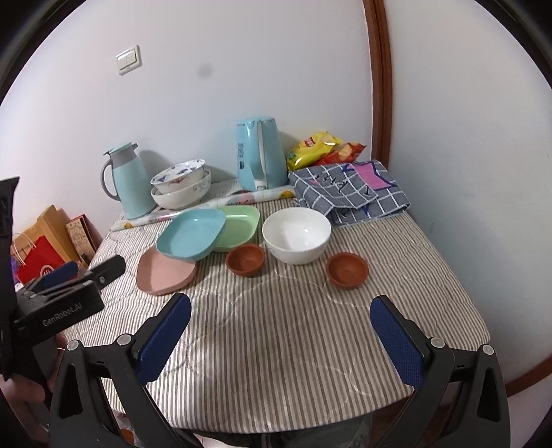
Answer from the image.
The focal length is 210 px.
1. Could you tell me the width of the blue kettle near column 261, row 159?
I'd put it at 12.5 cm.
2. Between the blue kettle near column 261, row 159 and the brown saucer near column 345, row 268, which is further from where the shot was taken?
Looks like the blue kettle.
